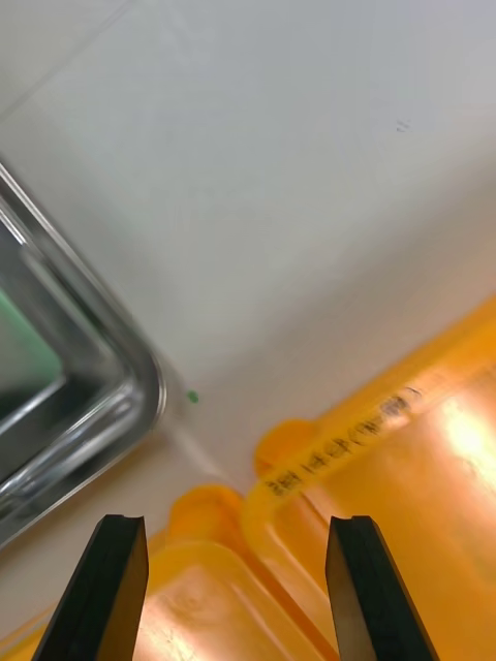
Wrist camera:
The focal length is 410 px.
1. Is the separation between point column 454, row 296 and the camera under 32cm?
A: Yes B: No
A: Yes
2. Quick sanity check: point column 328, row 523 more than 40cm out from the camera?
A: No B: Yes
A: No
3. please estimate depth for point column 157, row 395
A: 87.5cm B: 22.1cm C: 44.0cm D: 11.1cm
B: 22.1cm
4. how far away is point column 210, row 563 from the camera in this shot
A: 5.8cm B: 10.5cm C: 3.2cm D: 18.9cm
D: 18.9cm
